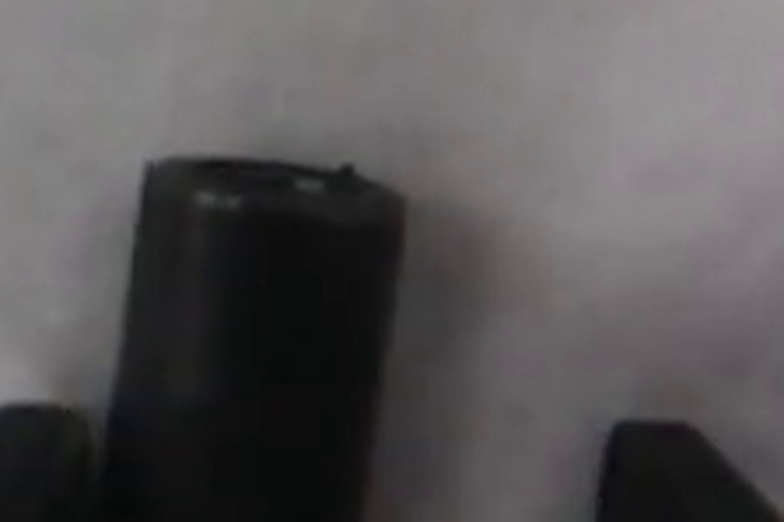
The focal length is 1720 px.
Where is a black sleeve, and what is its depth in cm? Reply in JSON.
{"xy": [239, 432], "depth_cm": 10.5}
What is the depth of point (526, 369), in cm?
11.8
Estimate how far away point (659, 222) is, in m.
0.117
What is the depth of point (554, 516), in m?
0.119
